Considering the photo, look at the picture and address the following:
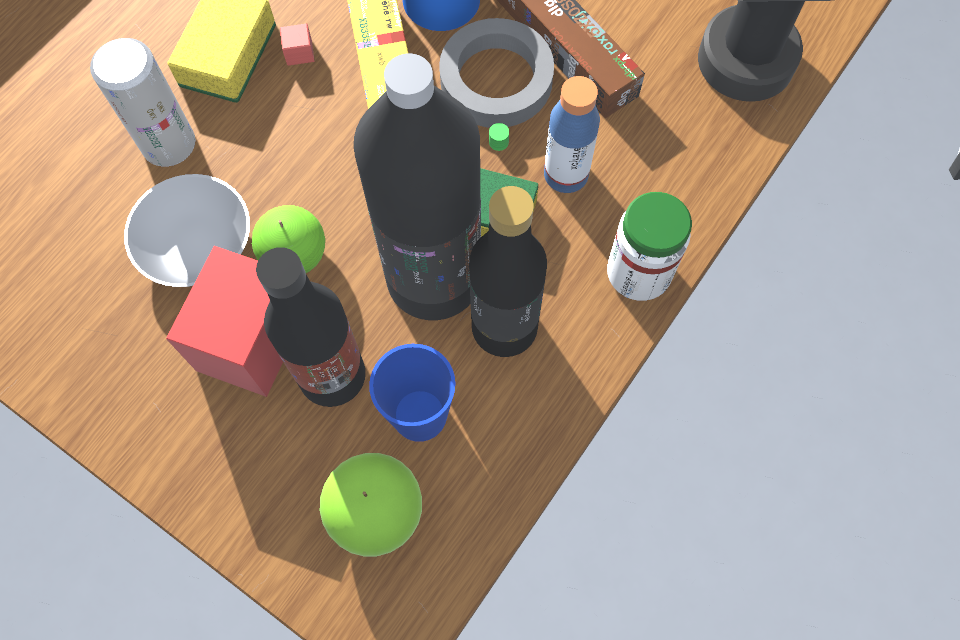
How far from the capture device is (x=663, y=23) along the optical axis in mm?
973

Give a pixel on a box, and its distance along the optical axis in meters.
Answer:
(227, 324), 0.765 meters

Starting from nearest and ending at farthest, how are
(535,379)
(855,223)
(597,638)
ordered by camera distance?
1. (535,379)
2. (597,638)
3. (855,223)

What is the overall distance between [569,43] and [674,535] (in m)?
1.056

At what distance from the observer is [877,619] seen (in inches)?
64.92

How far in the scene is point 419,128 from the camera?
0.606 m

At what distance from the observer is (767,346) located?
1.830 metres

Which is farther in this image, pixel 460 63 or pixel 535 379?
pixel 460 63

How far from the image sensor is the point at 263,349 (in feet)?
2.570

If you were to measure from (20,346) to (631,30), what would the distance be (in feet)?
2.177

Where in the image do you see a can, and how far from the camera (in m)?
[143,101], 0.816 m

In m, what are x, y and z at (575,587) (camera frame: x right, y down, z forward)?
(0.169, 0.472, 1.671)

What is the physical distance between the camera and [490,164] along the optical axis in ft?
3.002

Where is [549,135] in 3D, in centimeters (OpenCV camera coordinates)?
(6.2, -16.4, 83.9)

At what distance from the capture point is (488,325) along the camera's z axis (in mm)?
781

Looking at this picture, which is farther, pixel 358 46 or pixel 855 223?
pixel 855 223

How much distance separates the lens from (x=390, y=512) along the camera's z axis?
72.6 cm

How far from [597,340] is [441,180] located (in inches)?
10.84

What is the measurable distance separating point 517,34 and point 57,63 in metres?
0.467
